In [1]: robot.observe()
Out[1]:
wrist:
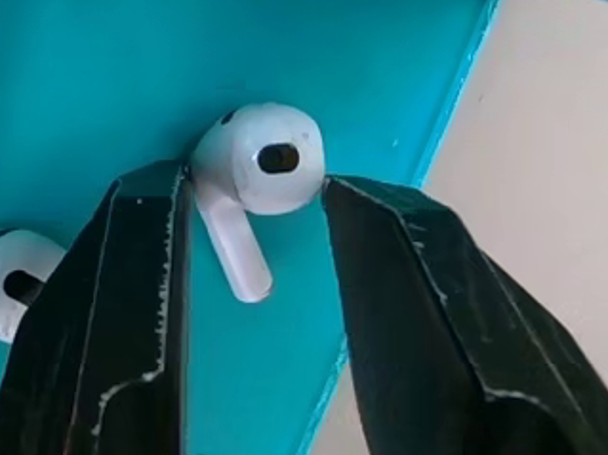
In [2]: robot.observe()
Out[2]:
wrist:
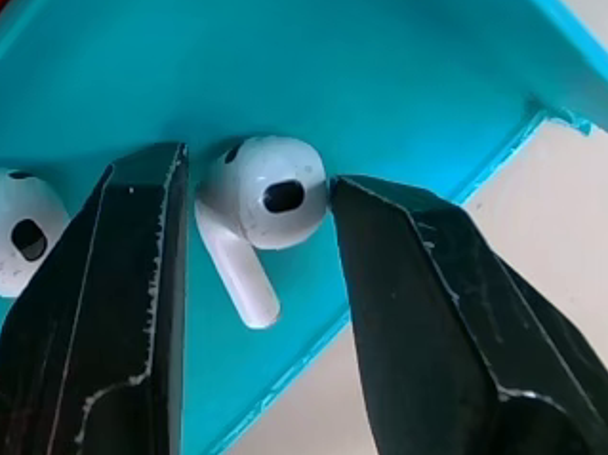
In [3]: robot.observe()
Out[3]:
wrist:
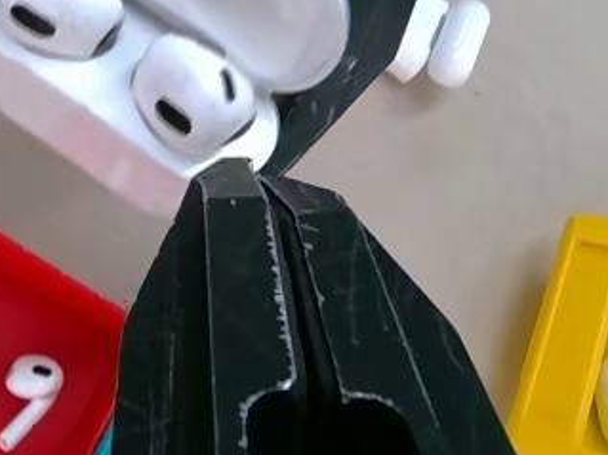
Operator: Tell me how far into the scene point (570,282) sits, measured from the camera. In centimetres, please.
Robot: About 33.9 centimeters
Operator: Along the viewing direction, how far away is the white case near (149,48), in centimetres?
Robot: About 10.2 centimeters
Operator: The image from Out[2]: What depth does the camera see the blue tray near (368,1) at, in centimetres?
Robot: About 10.0 centimeters
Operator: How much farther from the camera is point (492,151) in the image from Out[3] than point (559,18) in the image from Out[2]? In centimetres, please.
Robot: 31.0 centimeters
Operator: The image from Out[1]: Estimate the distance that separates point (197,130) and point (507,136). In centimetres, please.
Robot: About 4.8 centimeters
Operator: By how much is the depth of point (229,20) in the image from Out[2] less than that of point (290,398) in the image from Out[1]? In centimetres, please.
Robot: 3.2 centimeters
